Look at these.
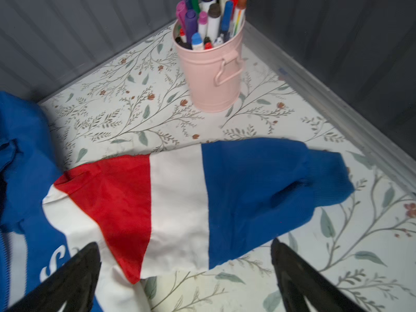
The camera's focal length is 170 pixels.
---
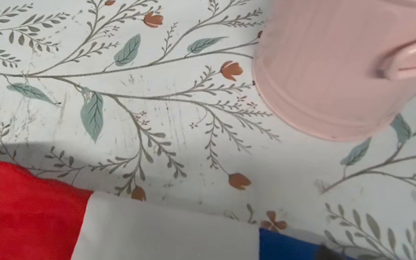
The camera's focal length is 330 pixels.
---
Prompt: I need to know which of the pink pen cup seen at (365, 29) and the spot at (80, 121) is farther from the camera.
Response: spot at (80, 121)

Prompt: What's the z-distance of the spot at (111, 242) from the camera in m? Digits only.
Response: 0.159

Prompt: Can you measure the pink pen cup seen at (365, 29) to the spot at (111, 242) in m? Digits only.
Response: 0.146

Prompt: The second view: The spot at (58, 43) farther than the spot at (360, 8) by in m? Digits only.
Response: 0.092

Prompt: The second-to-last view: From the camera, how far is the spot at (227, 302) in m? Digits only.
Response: 0.210

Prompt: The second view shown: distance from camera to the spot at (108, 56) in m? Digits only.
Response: 0.230

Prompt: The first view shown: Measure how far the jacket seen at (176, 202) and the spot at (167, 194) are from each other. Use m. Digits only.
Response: 0.019

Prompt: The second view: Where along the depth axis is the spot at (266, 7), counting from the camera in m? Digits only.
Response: 0.267

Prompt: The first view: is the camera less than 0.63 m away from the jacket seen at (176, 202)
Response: Yep.

